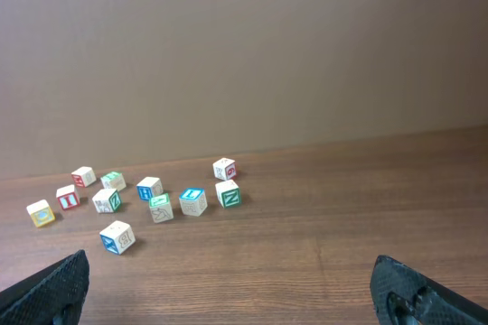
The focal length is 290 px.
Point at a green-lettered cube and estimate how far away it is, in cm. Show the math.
Pixel: (228, 189)
Opposite edges: (225, 182), (231, 206)
Size in the image = √((231 − 225)² + (206 − 182)²) = 25 px
Actual size ≈ 3.9 cm
Depth = focal length × actual size ÷ size in the image = 290 × 3.9 ÷ 25 = 45.2 cm
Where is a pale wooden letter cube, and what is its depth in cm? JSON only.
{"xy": [83, 175], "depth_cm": 58.8}
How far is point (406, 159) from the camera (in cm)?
51.0
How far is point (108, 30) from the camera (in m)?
0.54
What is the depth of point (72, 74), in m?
0.58
